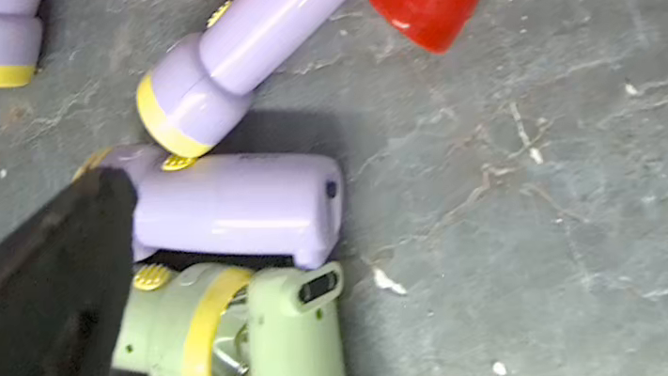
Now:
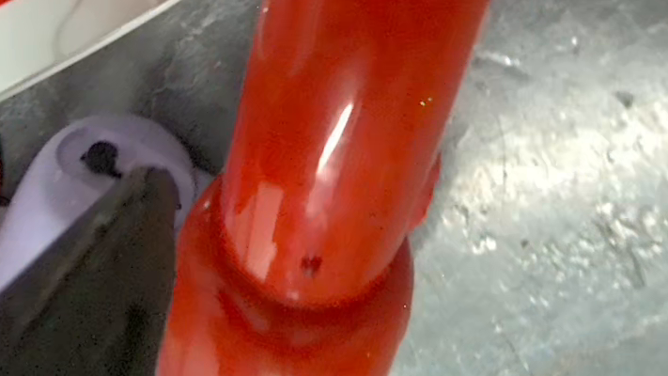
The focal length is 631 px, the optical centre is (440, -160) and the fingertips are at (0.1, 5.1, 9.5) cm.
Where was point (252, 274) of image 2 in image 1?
out of view
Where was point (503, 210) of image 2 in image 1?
[515, 3]
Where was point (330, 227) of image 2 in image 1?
out of view
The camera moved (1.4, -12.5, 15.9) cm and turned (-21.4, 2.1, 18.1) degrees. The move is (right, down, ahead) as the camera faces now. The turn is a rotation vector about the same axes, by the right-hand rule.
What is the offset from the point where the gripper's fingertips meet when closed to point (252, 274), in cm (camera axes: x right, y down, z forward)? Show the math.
Match in image 1: out of view, so can't triangulate
Estimated depth ≈ 10.5 cm
Right of the camera ≈ -3.1 cm
Down from the camera ≈ 6.8 cm
Offset = (right, down, depth) - fingertips = (-3.1, 6.8, 10.5) - (0.1, 5.1, 9.5) = (-3.2, 1.7, 1.0) cm
Between the fingers? no
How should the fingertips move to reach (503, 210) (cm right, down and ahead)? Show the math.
Match in image 1: (515, 3)
Lens distortion: small
With the camera's turn undone = (515, 3) rotated by (21.4, -2.1, -18.1) degrees = (500, -260)
Disparity in y = -260 - 210 = -470 px
Pixels from centre = -260 - (-160) = -100 px
Depth = (focal length × move down - pixels from centre × move ahead) / disparity = (631 × (-12.5) - (-100) × 15.9) / (-470) = (-7887.5 - (-1590)) / (-470) = -6297.5 / (-470) = 13.4 cm
Right of the camera ≈ 1.3 cm
Down from the camera ≈ 7.3 cm
Offset = (right, down, depth) - fingertips = (1.3, 7.3, 13.4) - (0.1, 5.1, 9.5) = (1.2, 2.2, 3.9) cm
Between the fingers? no
